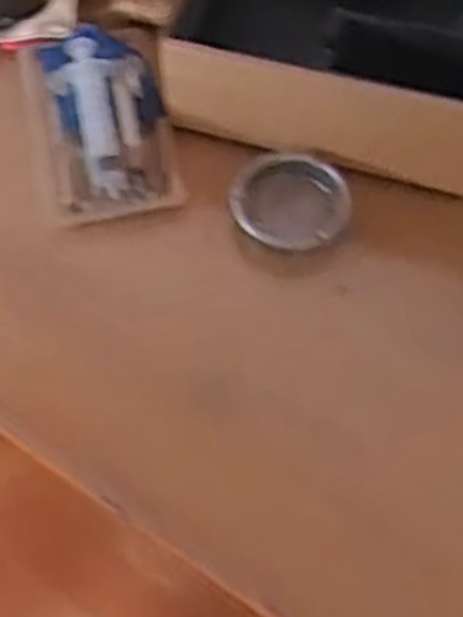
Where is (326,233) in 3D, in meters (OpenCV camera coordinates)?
(0.063, -0.050, 0.601)

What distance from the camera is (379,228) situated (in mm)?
635

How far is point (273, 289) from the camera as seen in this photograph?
61.5 centimetres

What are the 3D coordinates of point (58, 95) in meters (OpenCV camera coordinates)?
(-0.131, -0.161, 0.661)

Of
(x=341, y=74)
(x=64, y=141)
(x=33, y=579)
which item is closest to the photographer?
(x=341, y=74)

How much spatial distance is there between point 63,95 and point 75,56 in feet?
0.099

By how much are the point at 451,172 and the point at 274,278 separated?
0.461 feet

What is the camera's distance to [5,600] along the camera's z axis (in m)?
1.211

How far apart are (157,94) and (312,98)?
13.2cm

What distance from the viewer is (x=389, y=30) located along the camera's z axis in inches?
24.85

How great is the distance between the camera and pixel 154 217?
62.3cm

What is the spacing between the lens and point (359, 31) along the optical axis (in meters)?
0.624

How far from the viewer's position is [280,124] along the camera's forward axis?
2.048 ft

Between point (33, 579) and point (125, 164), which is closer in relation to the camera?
point (125, 164)

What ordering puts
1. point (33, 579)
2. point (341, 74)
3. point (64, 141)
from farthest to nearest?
point (33, 579) → point (64, 141) → point (341, 74)

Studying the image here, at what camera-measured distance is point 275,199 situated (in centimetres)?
62.4

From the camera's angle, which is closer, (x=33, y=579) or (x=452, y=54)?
(x=452, y=54)

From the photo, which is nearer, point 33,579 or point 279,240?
point 279,240

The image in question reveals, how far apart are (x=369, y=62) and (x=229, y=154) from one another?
0.373ft

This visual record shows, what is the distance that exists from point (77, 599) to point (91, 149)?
0.794 m

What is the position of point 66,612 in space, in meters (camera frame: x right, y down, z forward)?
(-0.235, 0.433, 1.201)

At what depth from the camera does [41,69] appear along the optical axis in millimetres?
681

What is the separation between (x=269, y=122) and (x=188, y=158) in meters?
0.063
